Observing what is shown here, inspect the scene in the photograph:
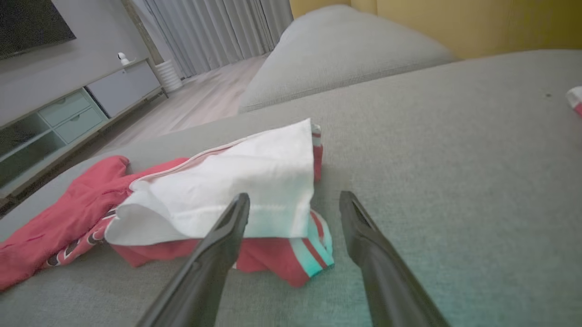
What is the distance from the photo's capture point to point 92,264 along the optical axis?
0.212 m

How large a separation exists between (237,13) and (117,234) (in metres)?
3.708

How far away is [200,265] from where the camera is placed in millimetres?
69

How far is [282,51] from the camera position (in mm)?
852

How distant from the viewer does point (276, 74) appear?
631mm

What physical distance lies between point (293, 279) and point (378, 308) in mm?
72

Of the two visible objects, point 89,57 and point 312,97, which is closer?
point 312,97

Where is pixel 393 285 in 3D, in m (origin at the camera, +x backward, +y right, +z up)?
(-0.062, 0.029, -0.029)

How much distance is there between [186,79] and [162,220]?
4.034m

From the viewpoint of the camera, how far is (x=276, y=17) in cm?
294.9

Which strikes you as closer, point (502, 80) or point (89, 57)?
point (502, 80)

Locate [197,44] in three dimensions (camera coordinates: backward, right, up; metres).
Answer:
(-3.276, -1.390, 2.035)

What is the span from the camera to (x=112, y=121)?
6.700 feet

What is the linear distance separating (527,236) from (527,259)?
0.57 inches

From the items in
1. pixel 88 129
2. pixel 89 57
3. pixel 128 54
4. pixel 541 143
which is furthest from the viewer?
pixel 128 54

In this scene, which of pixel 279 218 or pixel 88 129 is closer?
pixel 279 218

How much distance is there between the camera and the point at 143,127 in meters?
2.020

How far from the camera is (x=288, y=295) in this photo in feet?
0.455

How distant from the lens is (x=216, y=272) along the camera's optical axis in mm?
71

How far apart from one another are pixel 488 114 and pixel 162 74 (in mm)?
3407

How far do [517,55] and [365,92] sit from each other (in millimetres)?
230

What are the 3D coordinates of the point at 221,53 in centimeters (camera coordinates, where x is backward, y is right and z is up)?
(-331.4, -104.0, 192.0)

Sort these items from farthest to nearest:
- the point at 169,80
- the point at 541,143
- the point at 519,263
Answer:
1. the point at 169,80
2. the point at 541,143
3. the point at 519,263
